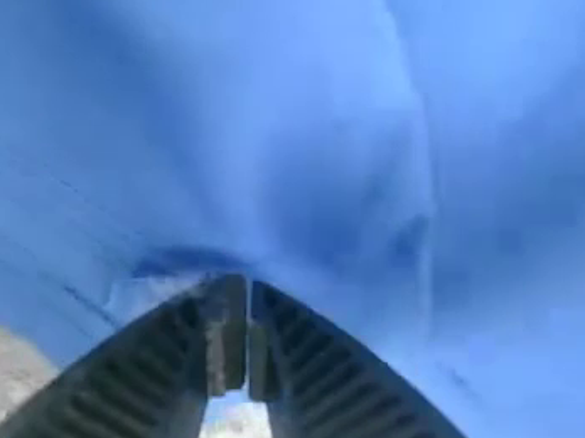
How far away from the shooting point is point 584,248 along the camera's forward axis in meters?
0.150

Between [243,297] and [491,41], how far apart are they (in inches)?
2.37

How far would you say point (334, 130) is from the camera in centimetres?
13.2

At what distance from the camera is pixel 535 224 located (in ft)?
0.480

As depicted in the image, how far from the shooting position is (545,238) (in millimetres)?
148

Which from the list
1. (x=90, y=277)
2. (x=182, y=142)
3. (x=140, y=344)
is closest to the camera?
(x=140, y=344)

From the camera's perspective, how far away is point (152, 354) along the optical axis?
11.1 centimetres

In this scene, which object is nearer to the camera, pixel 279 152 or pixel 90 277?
pixel 279 152

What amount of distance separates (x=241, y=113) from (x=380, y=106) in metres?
0.024

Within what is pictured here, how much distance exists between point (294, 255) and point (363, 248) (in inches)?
0.53

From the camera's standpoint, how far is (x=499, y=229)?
0.146m

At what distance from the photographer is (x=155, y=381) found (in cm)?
10.6

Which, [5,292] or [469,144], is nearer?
[469,144]

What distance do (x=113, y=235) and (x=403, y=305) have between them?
0.196 ft

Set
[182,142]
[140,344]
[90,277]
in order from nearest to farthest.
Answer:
[140,344]
[182,142]
[90,277]

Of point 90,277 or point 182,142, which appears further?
point 90,277

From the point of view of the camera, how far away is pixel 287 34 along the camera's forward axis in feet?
0.406

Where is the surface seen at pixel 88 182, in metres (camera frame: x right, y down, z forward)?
(-0.038, -0.007, 0.143)

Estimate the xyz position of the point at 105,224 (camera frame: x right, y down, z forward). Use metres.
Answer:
(-0.036, 0.001, 0.149)

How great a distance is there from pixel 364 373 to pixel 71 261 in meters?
0.076

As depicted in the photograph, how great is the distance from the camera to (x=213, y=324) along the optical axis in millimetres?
120

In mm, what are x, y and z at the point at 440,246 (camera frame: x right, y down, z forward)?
(29, 5, 146)
